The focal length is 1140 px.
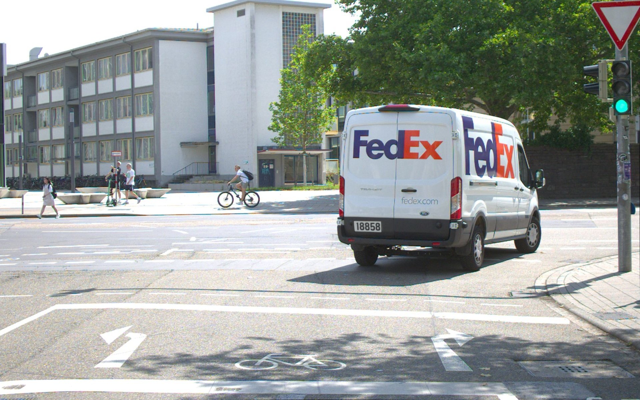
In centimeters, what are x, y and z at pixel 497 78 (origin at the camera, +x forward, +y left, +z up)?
(4364, -685, 448)

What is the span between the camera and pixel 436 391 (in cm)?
815

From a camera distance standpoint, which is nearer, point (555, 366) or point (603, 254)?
point (555, 366)

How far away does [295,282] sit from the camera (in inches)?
641

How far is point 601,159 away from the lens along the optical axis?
48.8m

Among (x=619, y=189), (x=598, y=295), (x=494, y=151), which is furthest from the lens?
(x=619, y=189)

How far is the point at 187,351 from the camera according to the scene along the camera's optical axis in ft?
32.4

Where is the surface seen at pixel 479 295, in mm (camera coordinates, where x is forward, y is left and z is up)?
(14673, -2074, -1276)

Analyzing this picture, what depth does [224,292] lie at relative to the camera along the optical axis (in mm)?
14708

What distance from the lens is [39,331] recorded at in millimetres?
11191

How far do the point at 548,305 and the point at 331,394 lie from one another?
638 centimetres

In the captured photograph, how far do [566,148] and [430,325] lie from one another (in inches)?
1517

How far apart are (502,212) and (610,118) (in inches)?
1391

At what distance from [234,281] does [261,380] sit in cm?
770

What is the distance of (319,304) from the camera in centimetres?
1342

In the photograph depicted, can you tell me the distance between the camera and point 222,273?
690 inches

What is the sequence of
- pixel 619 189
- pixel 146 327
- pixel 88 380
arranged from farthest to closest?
pixel 619 189 → pixel 146 327 → pixel 88 380

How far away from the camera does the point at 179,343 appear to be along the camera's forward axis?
10335 millimetres

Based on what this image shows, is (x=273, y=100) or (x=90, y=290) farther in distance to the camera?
(x=273, y=100)

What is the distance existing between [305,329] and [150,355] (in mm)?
2095

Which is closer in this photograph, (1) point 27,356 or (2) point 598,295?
(1) point 27,356

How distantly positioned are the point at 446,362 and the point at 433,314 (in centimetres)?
322

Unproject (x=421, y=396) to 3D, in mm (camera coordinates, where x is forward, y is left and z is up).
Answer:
(7972, -722, -1388)
